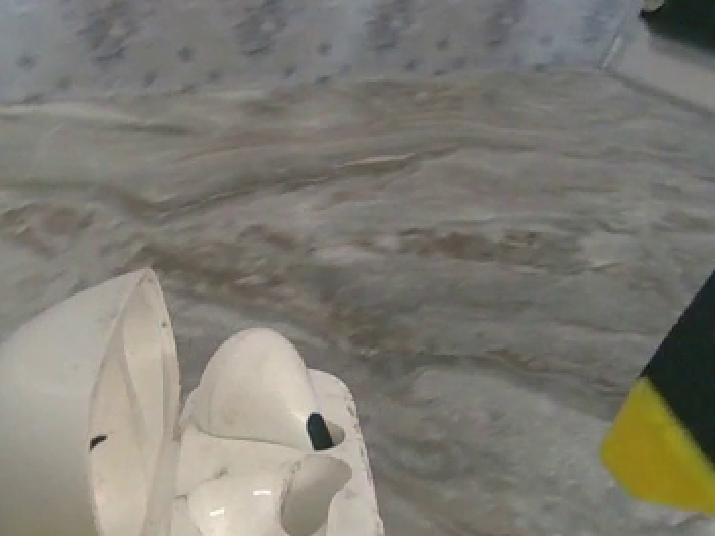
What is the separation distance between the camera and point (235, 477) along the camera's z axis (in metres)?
0.08

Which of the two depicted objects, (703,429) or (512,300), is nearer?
(703,429)

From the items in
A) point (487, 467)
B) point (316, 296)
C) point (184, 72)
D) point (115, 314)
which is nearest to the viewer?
point (115, 314)

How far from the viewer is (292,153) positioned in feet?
1.75

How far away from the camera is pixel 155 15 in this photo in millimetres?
553

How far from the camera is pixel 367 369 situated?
38.8cm

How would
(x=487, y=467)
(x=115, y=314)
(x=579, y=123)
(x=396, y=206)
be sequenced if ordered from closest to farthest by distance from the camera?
(x=115, y=314)
(x=487, y=467)
(x=396, y=206)
(x=579, y=123)

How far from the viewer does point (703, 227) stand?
22.56 inches

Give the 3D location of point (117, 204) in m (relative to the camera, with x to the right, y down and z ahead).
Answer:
(-0.138, -0.036, 0.448)

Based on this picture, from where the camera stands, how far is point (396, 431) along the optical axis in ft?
1.19

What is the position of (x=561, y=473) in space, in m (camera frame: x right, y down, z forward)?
(0.090, 0.092, 0.364)

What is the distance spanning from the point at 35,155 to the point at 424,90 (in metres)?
0.32

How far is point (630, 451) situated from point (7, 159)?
1.292 ft

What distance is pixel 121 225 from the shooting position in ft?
1.43

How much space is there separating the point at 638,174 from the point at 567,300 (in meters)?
0.19

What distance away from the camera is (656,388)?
0.598 feet

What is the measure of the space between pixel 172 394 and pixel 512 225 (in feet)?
1.47

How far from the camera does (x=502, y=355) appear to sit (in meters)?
0.42

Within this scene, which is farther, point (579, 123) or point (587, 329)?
point (579, 123)

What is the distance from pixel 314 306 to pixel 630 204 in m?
0.27

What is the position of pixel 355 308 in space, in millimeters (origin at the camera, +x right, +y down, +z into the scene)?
(-2, 22, 423)

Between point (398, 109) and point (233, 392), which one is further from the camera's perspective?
point (398, 109)
